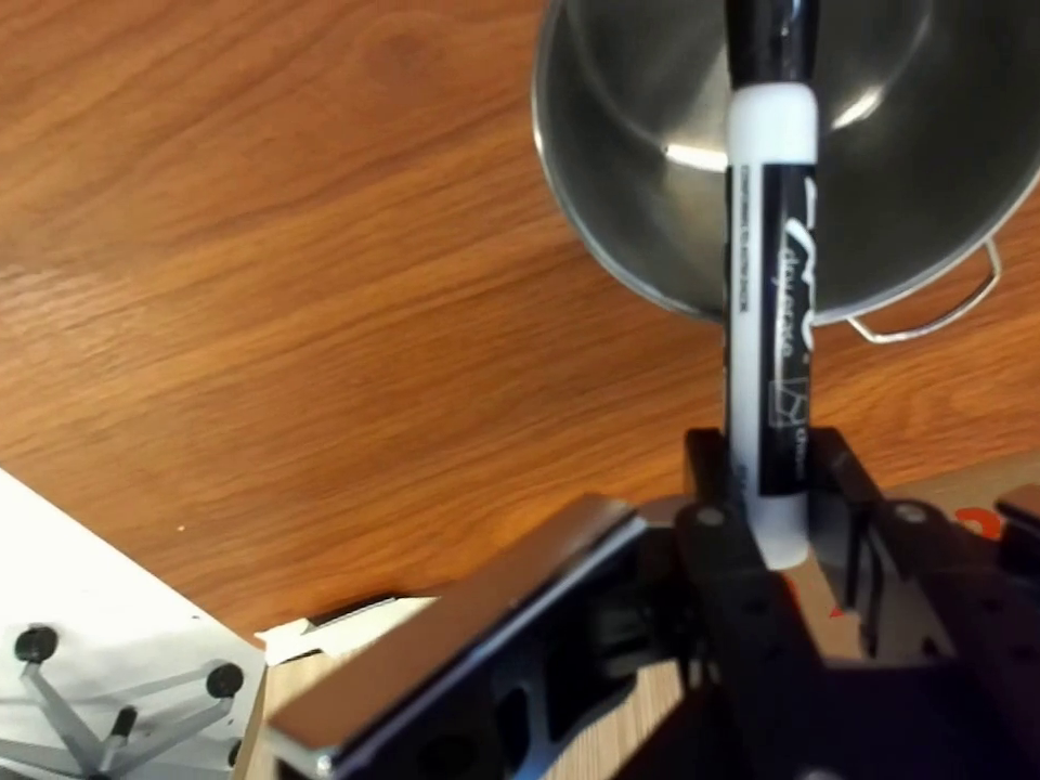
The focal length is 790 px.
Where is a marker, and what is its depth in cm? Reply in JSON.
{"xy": [770, 282], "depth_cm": 14.9}
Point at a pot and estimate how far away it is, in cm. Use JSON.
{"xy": [918, 183], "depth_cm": 17.7}
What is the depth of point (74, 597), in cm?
166.0
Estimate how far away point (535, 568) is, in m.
0.11
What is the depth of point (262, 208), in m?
0.22
